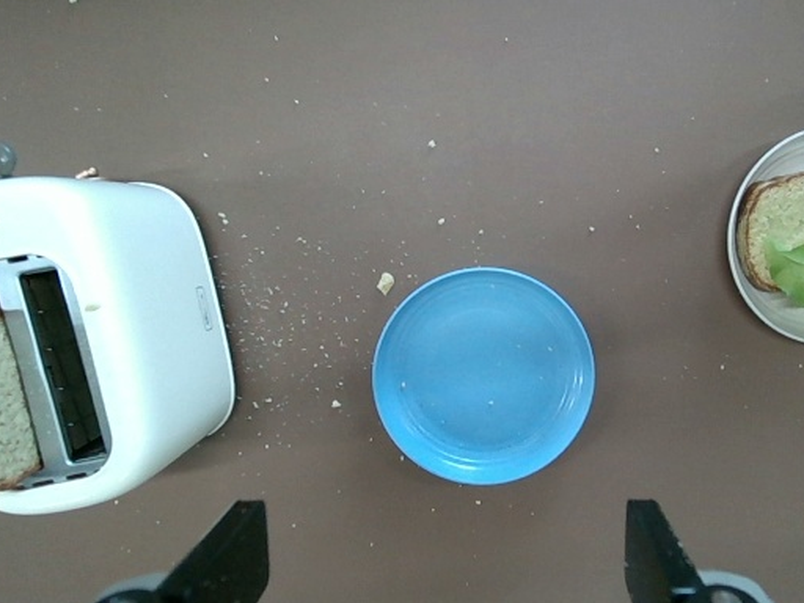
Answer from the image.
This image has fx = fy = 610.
**Question:** left or right for the white toaster located at (96, 267)
**Answer:** left

**Question:** Quick one: fingertip distance to the blue plate located at (484, 358), in millimeters? Roughly is fine.
**Answer:** 394 millimeters

**Question:** How far to go forward till I'm level with the white toaster located at (96, 267), in millimeters? Roughly is fine.
**Answer:** 226 millimeters

